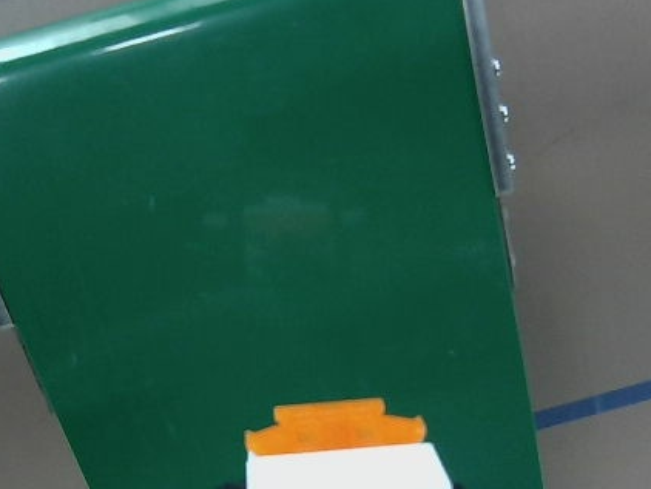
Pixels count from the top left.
- What's the camera depth reading for the point at <201, 77>? Reply in plain English.
- From the lens, the point at <201, 77> is about 19.6 cm away.
- Tell me how far into the scene the point at <486, 128> sits, measured from the camera. Reply in plain English.
- The distance between the camera and the point at <486, 128> comes out to 20.8 cm.
- Based on this photo, what's the distance between the point at <502, 307> and the point at <556, 111>? Reply in plain English.
- In the real scene, the point at <502, 307> and the point at <556, 111> are separated by 9.8 cm, point to point.
- closest to cam between the point at <509, 465> and the point at <556, 111>? Reply in plain English.
- Comparing how far the point at <509, 465> and the point at <556, 111> are from the camera, the nearer is the point at <509, 465>.
- Along the viewing direction, how far away is the point at <301, 344>? Reply in plain English.
- The point at <301, 344> appears at a camera distance of 22.2 cm.
- How much distance separates the camera from the point at <47, 354>? Reply in plain English.
- Looking through the camera, the point at <47, 354> is about 21.5 cm away.
- distance camera the point at <502, 307>
Reply in plain English.
- The point at <502, 307> sits 22.5 cm from the camera.
